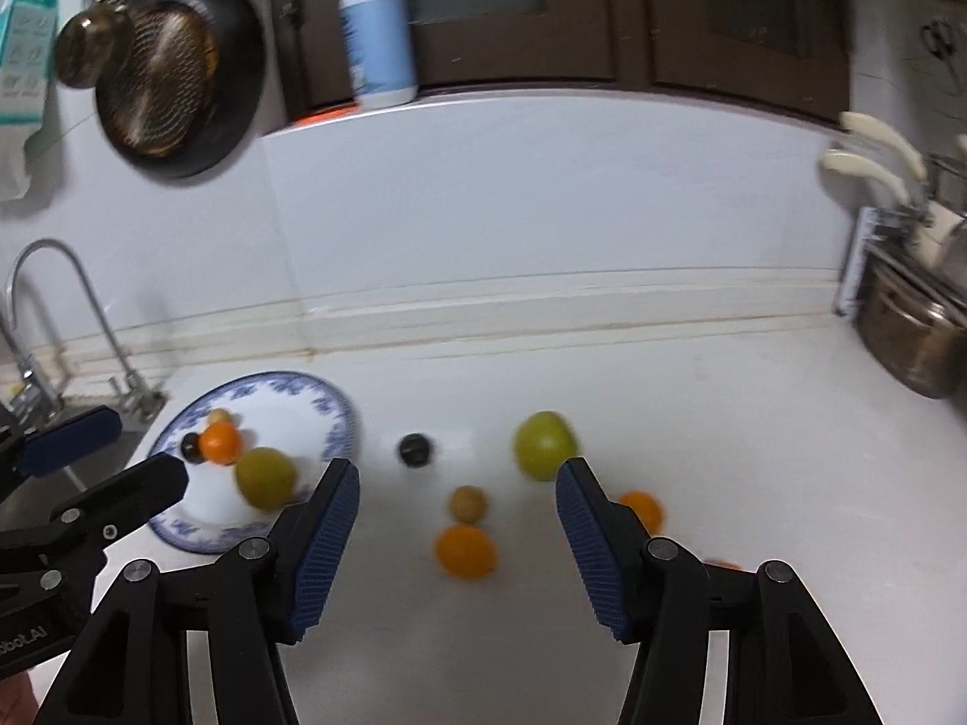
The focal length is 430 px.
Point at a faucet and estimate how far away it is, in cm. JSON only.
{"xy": [143, 401], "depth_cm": 41.9}
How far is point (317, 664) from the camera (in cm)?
19.6
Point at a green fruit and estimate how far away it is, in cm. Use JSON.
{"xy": [544, 442], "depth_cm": 28.0}
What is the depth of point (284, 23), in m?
0.325
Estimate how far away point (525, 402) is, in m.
0.374
